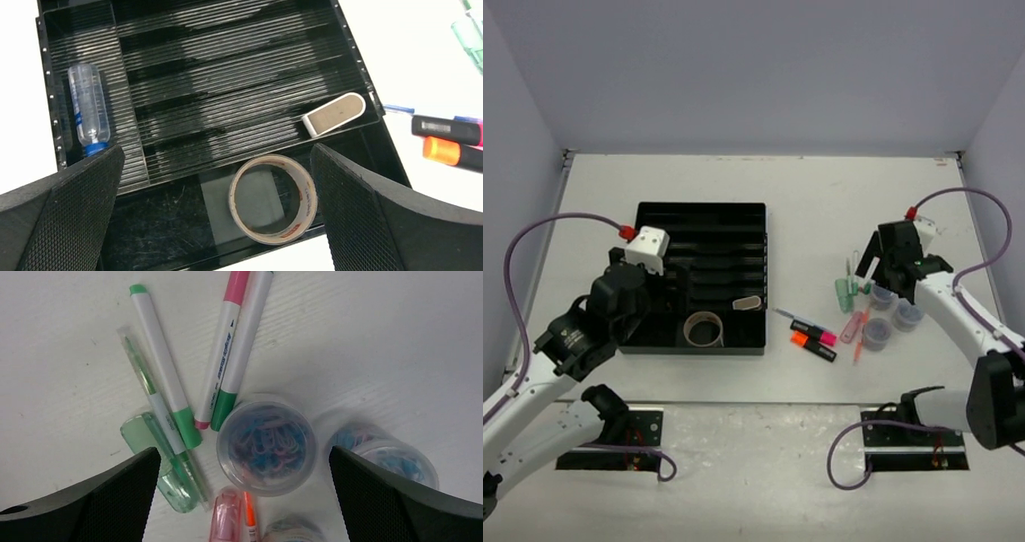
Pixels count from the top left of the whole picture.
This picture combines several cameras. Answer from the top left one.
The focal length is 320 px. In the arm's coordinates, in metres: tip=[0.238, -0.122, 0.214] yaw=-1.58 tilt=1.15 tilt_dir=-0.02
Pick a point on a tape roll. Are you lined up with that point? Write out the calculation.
Tape roll: at (310, 208)
Spot straight below the gripper: (214, 192)
Gap right in the picture ≈ 0.093 m
Gap up in the picture ≈ -0.017 m
Picture right, in the arm's axes = (cos(yaw), sin(yaw)) = (cos(-1.58), sin(-1.58)) = (-0.009, -1.000)
Picture up, in the arm's axes = (-sin(yaw), cos(yaw)) = (1.000, -0.009)
Move = gap right × picture right + gap up × picture up = 0.093 × (-0.009, -1.000) + (-0.017) × (1.000, -0.009) = (-0.018, -0.093) m
Goal = tip + move = (0.238, -0.122) + (-0.018, -0.093) = (0.220, -0.215) m
Distance to move = √((-0.018)² + (-0.093)²) = 0.095 m
Lined up (within 0.02 m)? 0.095 ≥ 0.02, so no
